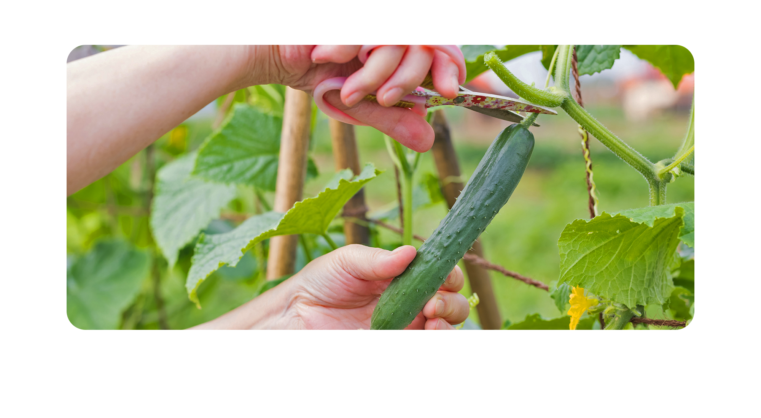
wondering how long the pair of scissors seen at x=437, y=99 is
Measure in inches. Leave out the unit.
6.1

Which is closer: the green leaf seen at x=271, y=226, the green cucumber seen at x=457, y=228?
green cucumber

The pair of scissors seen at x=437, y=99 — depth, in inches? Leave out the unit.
16.6

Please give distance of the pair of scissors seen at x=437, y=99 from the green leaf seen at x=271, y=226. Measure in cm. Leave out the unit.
15.5

